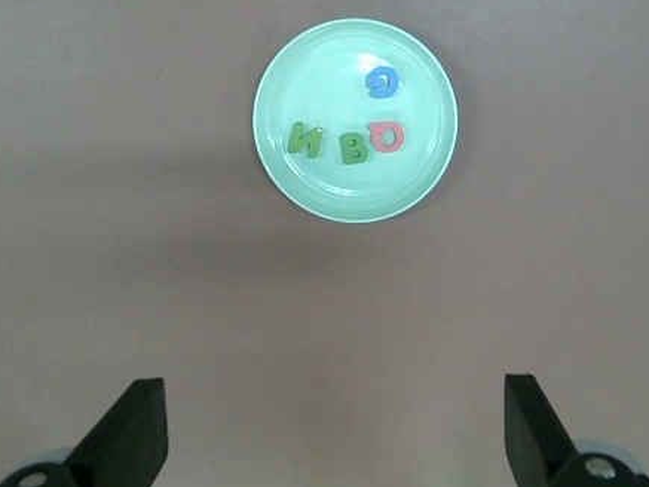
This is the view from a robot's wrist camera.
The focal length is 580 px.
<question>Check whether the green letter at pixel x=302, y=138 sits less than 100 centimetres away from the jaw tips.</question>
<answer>Yes</answer>
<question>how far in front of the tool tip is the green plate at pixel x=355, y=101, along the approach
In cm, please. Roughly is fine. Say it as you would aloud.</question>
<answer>Forty-two centimetres</answer>
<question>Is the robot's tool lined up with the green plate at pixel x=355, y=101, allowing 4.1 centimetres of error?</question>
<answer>No</answer>
